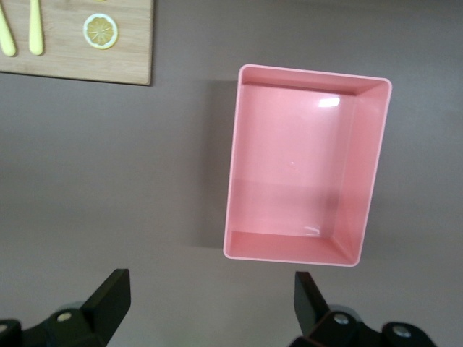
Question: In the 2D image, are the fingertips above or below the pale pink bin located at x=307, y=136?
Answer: below

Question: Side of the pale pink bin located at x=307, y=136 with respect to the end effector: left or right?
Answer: right

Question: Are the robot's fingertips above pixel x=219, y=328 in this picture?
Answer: yes

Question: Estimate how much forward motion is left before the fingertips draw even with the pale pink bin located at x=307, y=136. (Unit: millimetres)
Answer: approx. 395 millimetres

